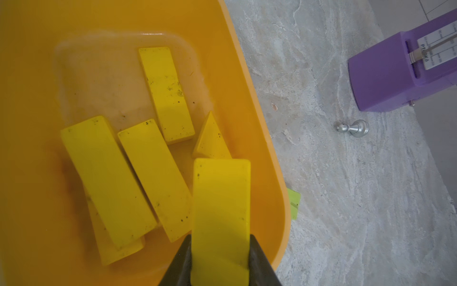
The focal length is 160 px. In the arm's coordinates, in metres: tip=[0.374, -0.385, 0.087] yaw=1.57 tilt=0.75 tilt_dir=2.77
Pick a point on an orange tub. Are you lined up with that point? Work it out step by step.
Orange tub: pixel (37, 74)
Going straight down, the gripper lands at: (222, 240)
Offset right in the image ≈ -0.129 m
Offset up in the image ≈ 0.105 m
Image right, in the arm's axes = (cos(yaw), sin(yaw)) = (cos(1.57), sin(1.57)) = (0.001, 1.000)
Image up, in the arm's axes = (-sin(yaw), cos(yaw)) = (-1.000, 0.001)
Move = offset right × image right + offset up × image up = -0.129 × (0.001, 1.000) + 0.105 × (-1.000, 0.001) = (-0.105, -0.129) m
Target = tip + move = (0.374, -0.385) + (-0.105, -0.129) = (0.269, -0.514) m
Length of the move = √((-0.105)² + (-0.129)²) = 0.166 m
Lined up (within 0.02 m)? 0.166 ≥ 0.02, so no
